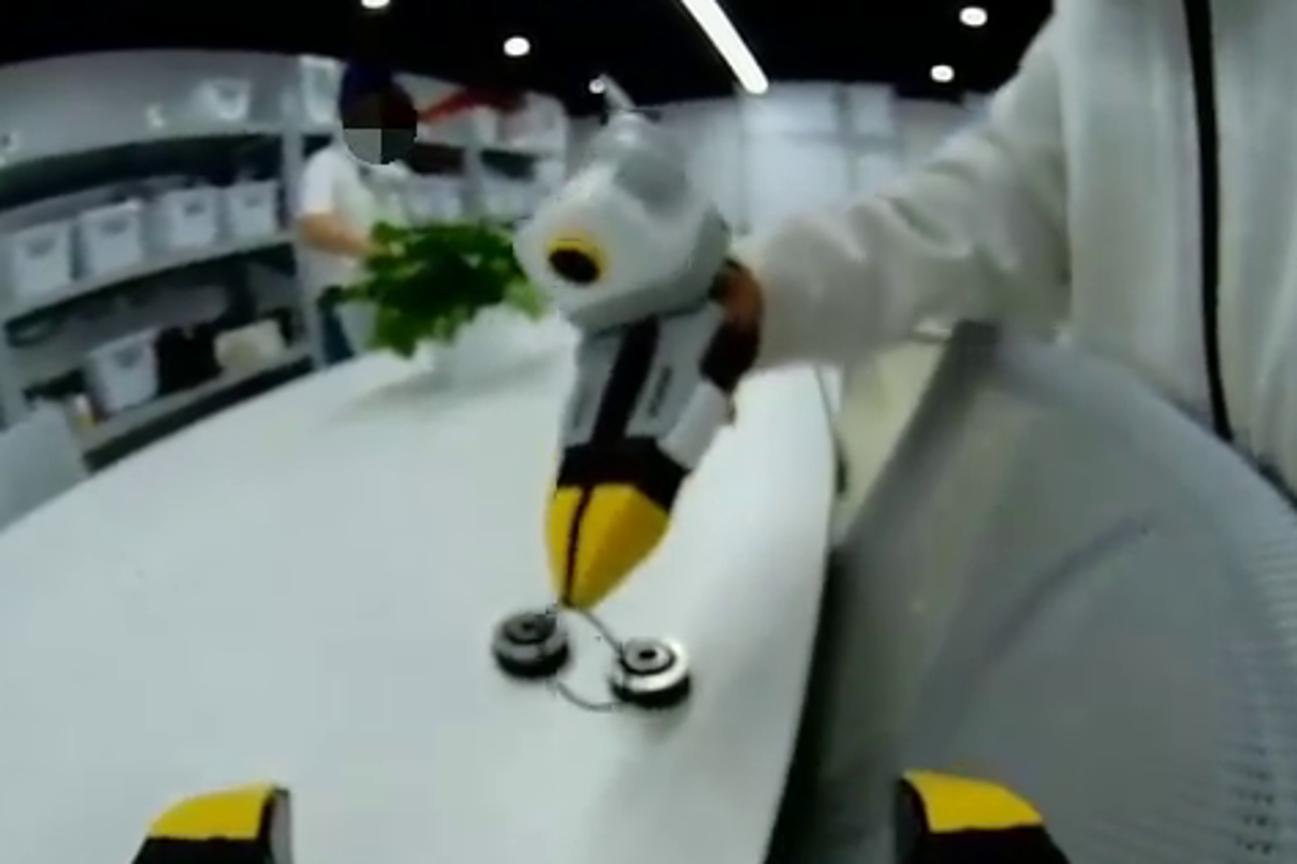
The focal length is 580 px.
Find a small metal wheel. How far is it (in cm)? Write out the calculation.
Pixel: (530, 643)
Endpoints: (495, 650), (565, 640)
Apparent size = √((565 − 495)² + (650 − 640)²) = 71 px
Real size ≈ 3.8 cm
Distance = focal length × real size ÷ apparent size = 580 × 3.8 ÷ 71 = 31.0 cm
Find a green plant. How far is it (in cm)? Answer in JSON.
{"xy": [431, 278], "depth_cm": 84.1}
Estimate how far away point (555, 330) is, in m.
1.41
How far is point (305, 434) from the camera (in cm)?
81.3
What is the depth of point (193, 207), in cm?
166.1
